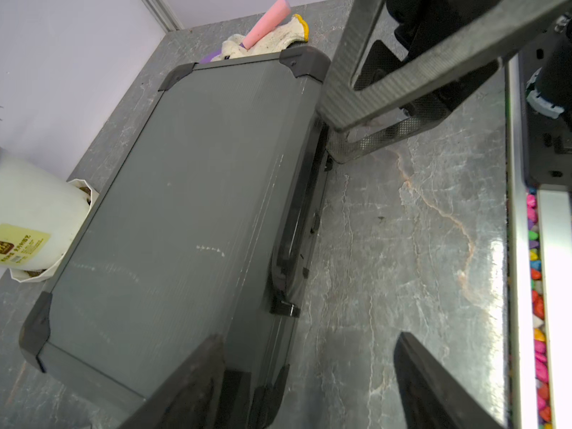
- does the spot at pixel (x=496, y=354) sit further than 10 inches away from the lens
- nope
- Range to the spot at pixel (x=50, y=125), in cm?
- 51.4 centimeters
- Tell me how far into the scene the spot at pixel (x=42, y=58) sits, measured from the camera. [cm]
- 49.0 centimeters
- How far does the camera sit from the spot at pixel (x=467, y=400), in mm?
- 60 millimeters
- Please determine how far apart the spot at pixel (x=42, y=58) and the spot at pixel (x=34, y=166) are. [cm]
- 26.7 centimeters
